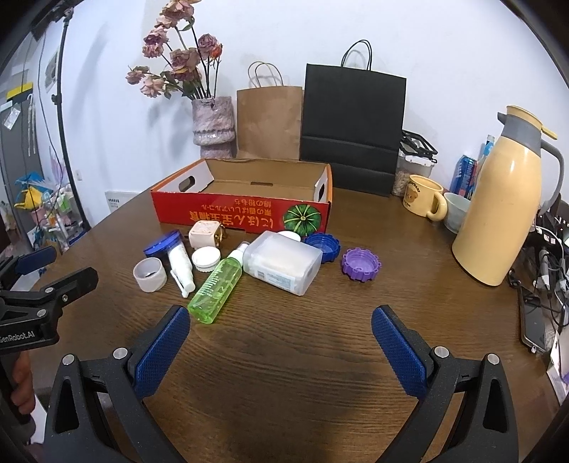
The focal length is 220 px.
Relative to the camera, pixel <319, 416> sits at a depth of 14 centimetres.
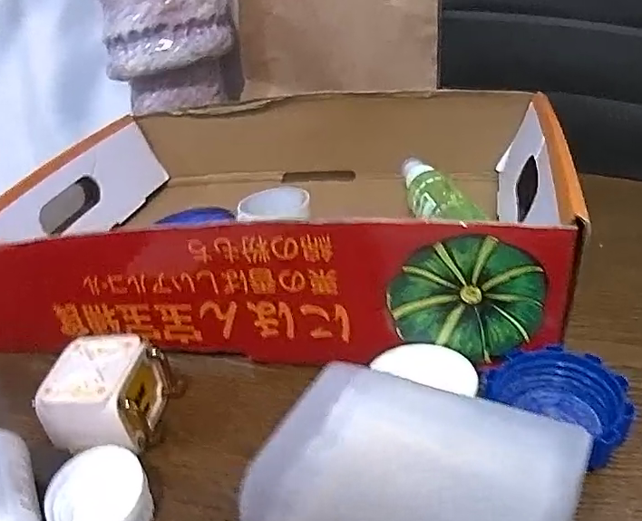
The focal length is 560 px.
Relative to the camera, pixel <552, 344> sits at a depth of 19 centimetres.
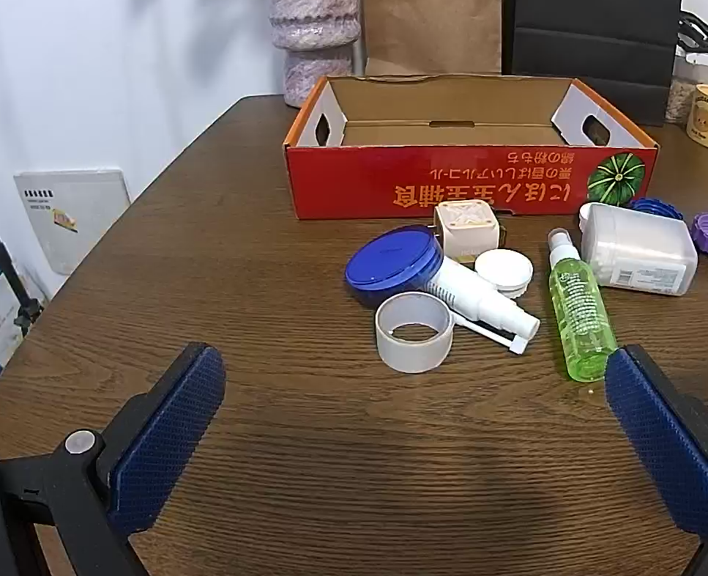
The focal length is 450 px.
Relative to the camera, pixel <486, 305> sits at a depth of 26 centimetres.
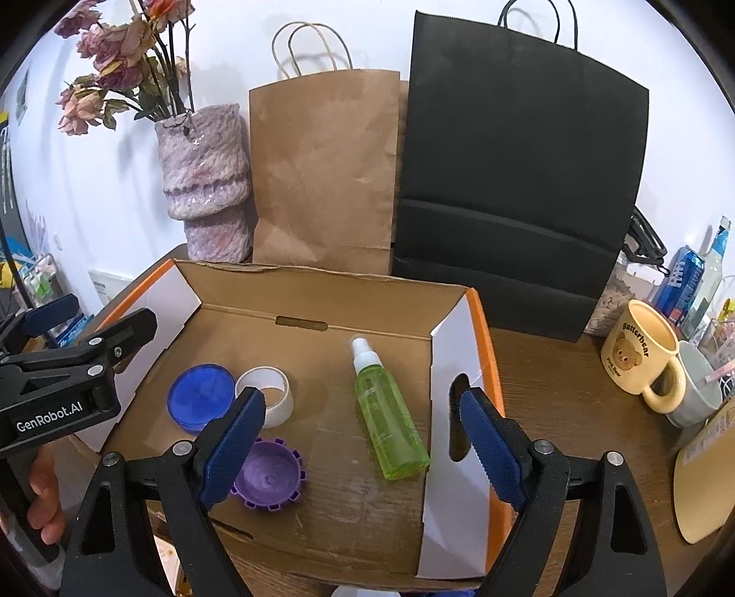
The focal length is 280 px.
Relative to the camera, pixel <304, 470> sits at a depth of 17 centimetres.
